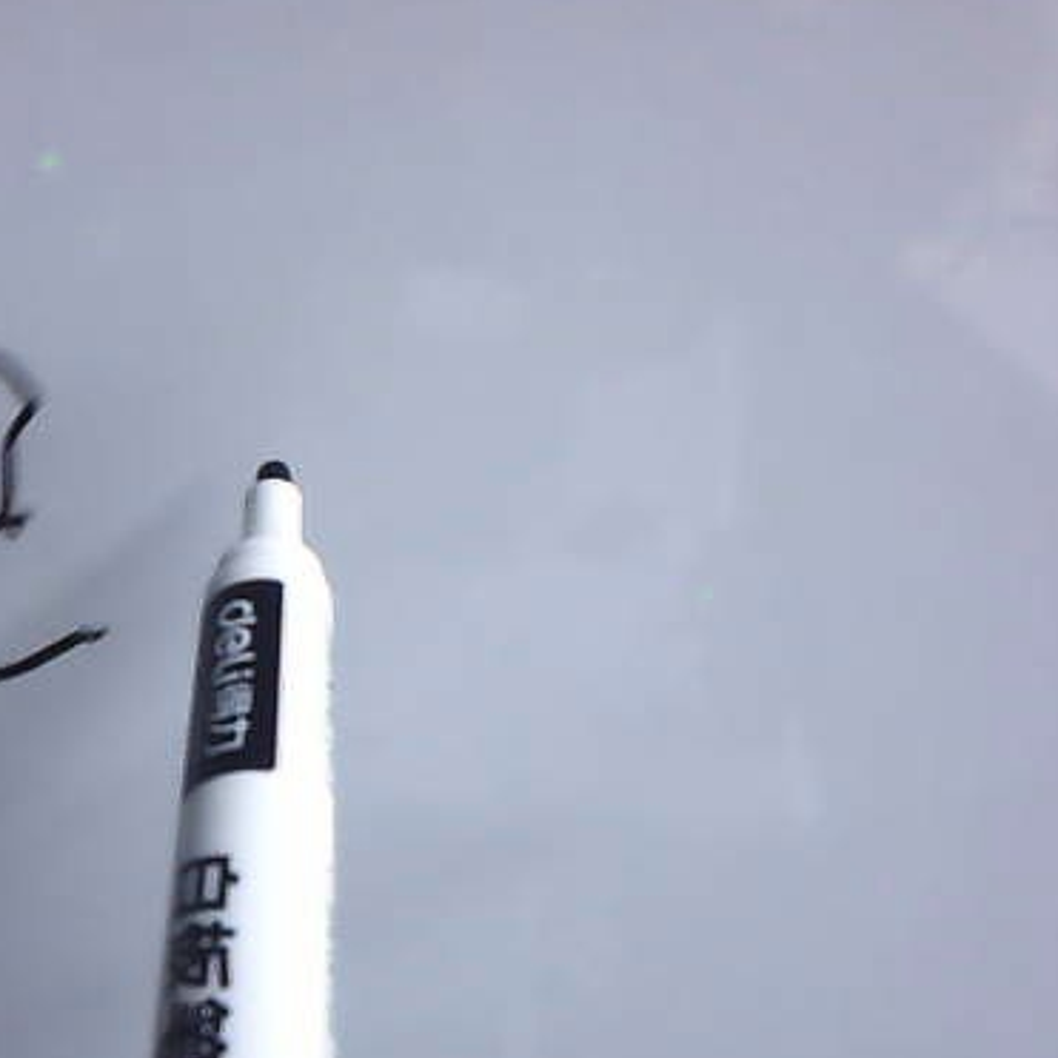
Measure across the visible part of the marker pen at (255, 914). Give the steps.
Physical span: about 1.4 cm
Edges: (171, 905), (333, 924)
Apparent span = sqrt((333 - 171)^2 + (924 - 905)^2) = 163 px
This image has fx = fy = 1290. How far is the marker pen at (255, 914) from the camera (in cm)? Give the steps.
Depth = focal length * physical span / apparent span = 1290 * 1.4 / 163 = 11.1 cm
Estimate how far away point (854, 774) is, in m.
0.23
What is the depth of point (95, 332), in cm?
20.4
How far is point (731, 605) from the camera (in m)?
0.22
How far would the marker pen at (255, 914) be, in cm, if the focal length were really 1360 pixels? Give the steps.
Depth = focal length * physical span / apparent span = 1360 * 1.4 / 163 = 11.7 cm
